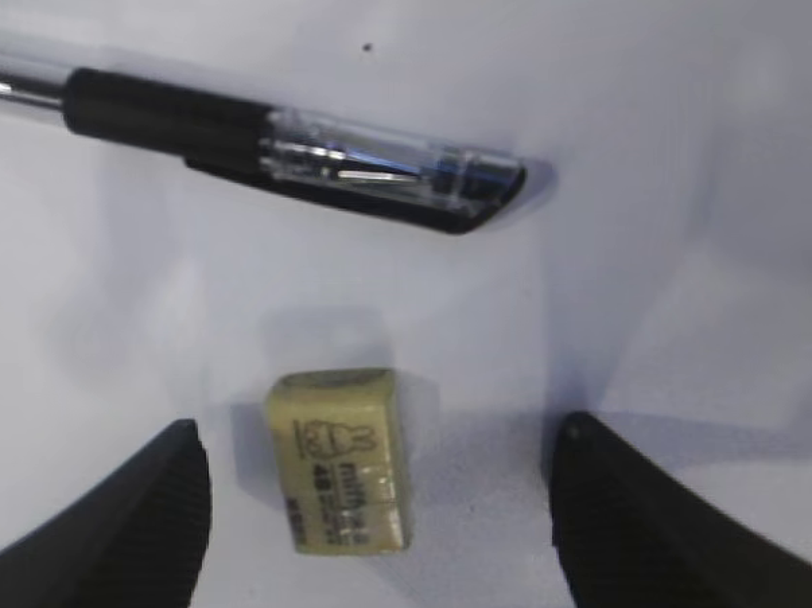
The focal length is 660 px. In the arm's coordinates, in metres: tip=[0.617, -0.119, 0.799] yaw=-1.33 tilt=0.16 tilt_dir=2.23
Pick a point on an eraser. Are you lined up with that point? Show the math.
Eraser: at (342, 459)
Going straight down, the gripper lands at: (377, 435)
Offset right in the image ≈ -0.005 m
Offset up in the image ≈ 0.002 m
Image right, in the arm's axes = (cos(yaw), sin(yaw)) = (cos(-1.33), sin(-1.33)) = (0.238, -0.971)
Image up, in the arm's axes = (-sin(yaw), cos(yaw)) = (0.971, 0.238)
Move = offset right × image right + offset up × image up = -0.005 × (0.238, -0.971) + 0.002 × (0.971, 0.238) = (0.001, 0.005) m
Goal = tip + move = (0.617, -0.119) + (0.001, 0.005) = (0.618, -0.114) m
Distance to move = √(0.001² + 0.005²) = 0.005 m
Lined up (within 0.02 m)? 0.005 < 0.02, so yes
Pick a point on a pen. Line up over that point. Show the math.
Pen: at (288, 149)
Going straight down, the gripper lands at: (377, 435)
Offset right in the image ≈ -0.014 m
Offset up in the image ≈ 0.053 m
Image right, in the arm's axes = (cos(yaw), sin(yaw)) = (cos(-1.33), sin(-1.33)) = (0.238, -0.971)
Image up, in the arm's axes = (-sin(yaw), cos(yaw)) = (0.971, 0.238)
Move = offset right × image right + offset up × image up = -0.014 × (0.238, -0.971) + 0.053 × (0.971, 0.238) = (0.048, 0.026) m
Goal = tip + move = (0.617, -0.119) + (0.048, 0.026) = (0.665, -0.093) m
Distance to move = √(0.048² + 0.026²) = 0.055 m
Lined up to begin with (within 0.02 m)? 0.055 ≥ 0.02, so no
